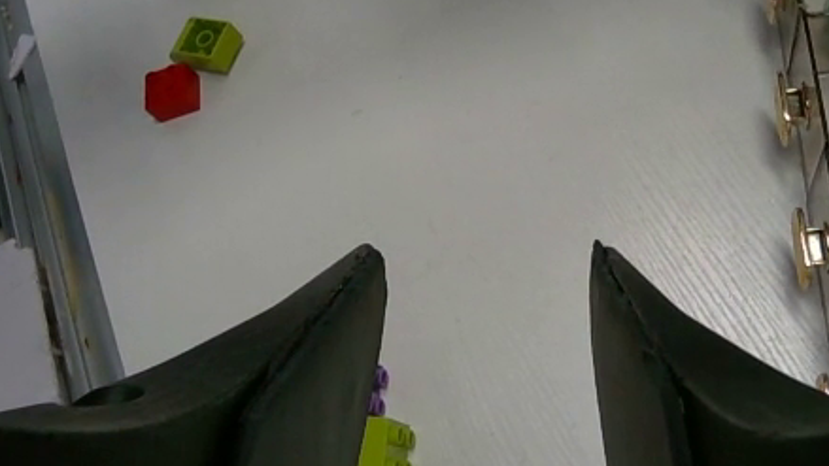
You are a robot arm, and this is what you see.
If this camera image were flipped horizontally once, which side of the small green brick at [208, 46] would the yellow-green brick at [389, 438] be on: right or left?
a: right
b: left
b
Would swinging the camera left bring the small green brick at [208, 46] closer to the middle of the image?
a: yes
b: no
a
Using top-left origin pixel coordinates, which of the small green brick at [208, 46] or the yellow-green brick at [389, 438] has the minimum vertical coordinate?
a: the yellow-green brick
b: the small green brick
b
